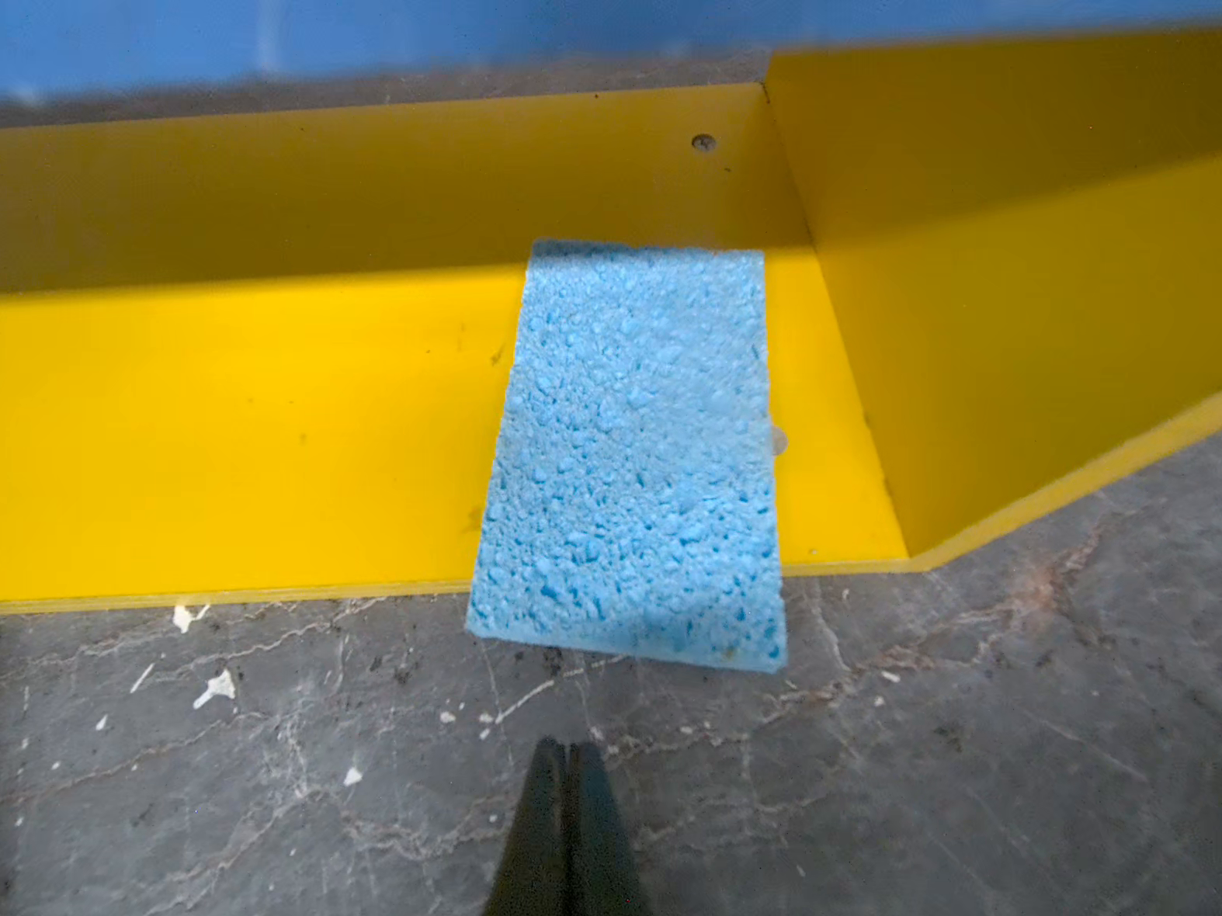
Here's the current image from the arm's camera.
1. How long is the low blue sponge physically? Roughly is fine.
117mm.
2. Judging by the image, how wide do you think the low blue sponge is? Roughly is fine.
74mm.
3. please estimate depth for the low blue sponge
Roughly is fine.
133mm.
